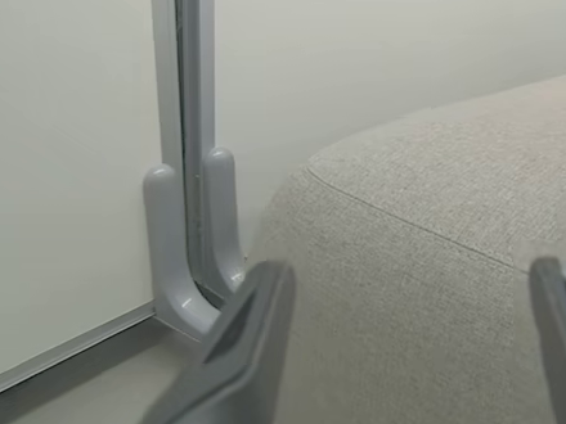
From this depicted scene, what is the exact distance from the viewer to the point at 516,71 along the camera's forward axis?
1.199 meters

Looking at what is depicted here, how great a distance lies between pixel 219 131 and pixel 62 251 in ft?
0.705

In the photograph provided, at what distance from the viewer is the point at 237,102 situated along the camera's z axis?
77.4 centimetres

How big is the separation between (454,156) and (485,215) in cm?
8.1

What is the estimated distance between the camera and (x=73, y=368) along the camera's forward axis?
0.805 metres

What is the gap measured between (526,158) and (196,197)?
1.449 feet

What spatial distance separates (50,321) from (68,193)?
13.7 centimetres

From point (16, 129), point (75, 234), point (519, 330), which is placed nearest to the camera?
point (519, 330)

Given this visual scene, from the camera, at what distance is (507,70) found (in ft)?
3.863

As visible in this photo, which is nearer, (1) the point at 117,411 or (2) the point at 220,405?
(2) the point at 220,405

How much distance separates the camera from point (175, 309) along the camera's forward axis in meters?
0.780

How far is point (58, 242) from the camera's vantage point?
2.199 feet

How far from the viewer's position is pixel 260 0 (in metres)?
0.738

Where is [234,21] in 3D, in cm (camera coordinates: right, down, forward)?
(-4.8, -20.9, 72.5)

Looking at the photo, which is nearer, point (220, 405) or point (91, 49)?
point (220, 405)

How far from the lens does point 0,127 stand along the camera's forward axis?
0.594m

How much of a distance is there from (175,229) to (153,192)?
0.193 feet

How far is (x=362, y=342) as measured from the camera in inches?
16.71

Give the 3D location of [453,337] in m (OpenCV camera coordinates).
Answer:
(0.102, 0.076, 0.366)

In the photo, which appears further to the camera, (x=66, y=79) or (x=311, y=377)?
(x=66, y=79)

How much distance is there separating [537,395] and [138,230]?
510mm

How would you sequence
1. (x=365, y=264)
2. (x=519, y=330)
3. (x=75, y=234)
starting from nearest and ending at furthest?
(x=519, y=330) < (x=365, y=264) < (x=75, y=234)

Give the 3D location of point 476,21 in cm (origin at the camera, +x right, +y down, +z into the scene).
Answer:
(32.8, -32.8, 104.0)
